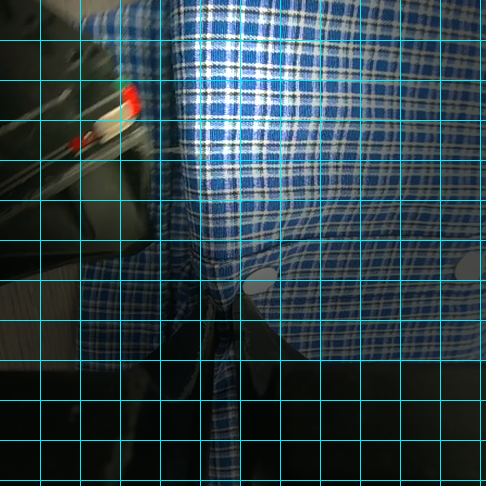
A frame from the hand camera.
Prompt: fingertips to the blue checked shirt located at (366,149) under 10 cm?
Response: yes

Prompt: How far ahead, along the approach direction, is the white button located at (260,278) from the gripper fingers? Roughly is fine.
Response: 1 cm

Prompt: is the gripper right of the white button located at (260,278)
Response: no

